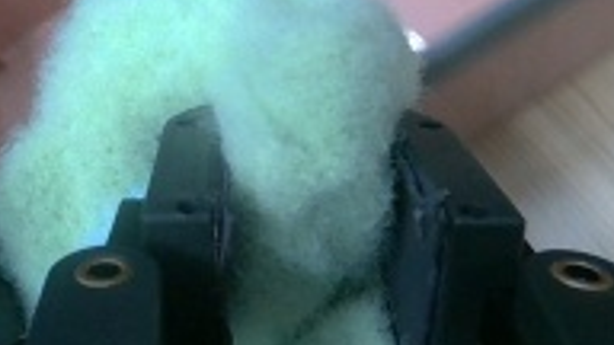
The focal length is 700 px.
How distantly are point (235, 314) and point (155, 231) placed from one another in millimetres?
22

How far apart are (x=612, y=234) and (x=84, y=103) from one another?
211 mm

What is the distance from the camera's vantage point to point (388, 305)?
0.088 meters

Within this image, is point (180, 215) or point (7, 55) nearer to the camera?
point (180, 215)

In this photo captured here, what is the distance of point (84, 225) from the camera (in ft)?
0.293

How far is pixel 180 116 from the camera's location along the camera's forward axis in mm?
90

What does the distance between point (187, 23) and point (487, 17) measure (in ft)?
0.393

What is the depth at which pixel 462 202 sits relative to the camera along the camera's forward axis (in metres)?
0.076

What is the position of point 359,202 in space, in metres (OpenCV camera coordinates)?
(0.006, 0.004, 0.087)

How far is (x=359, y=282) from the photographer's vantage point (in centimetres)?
8.9

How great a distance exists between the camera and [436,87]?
0.652ft

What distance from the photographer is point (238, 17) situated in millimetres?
90

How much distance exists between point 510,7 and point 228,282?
135 mm

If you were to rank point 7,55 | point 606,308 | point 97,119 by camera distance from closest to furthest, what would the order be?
1. point 606,308
2. point 97,119
3. point 7,55

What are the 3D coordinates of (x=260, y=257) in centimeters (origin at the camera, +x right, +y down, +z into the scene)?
(-0.6, 1.0, 8.7)

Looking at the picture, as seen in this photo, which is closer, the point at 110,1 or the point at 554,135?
the point at 110,1

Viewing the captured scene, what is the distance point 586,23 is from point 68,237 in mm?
203

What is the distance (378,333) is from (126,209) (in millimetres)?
33

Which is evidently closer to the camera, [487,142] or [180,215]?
[180,215]

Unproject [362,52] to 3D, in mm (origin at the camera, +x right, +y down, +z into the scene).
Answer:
(7, -15, 89)

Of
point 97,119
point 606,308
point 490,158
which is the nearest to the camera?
point 606,308

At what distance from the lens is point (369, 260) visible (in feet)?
0.292

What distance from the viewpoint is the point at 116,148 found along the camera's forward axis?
0.291ft
